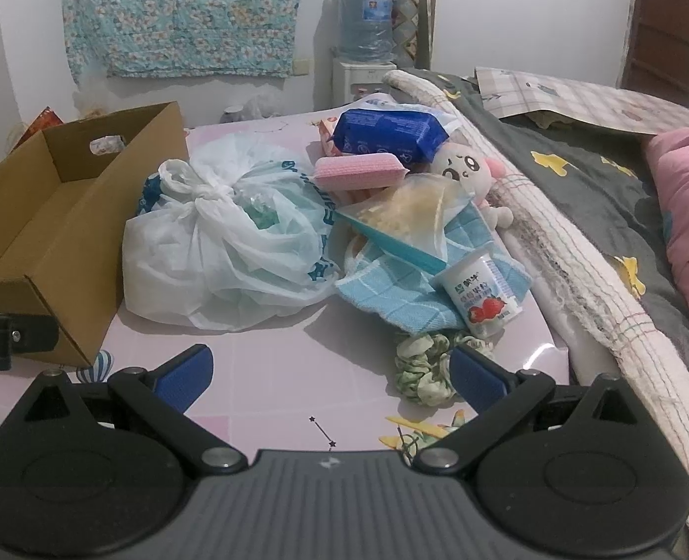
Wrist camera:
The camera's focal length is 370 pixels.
depth check: the surface at (464, 270) vs the surface at (84, 53), which is farther
Format: JSON
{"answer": "surface at (84, 53)"}
What's the distance from my viewpoint to the surface at (390, 288), in cm? Format: JSON
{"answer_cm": 31.2}
quick q: the surface at (386, 167) farther from cam than the surface at (533, 386)? Format: JSON
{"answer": true}
Given 50 centimetres, is the surface at (618, 292) nearer the camera than that? Format: JSON
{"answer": true}
How far is the surface at (186, 186) from where the picture was taken, in cm? Format: JSON
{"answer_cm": 32.7}
Estimate how far the surface at (84, 53) lies from the surface at (618, 292) in the physical scene. In cm, please. Format: JSON
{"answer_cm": 215.0}
For the log: distance between the surface at (390, 288) and the surface at (464, 270), in cm? Format: JSON
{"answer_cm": 6.4}
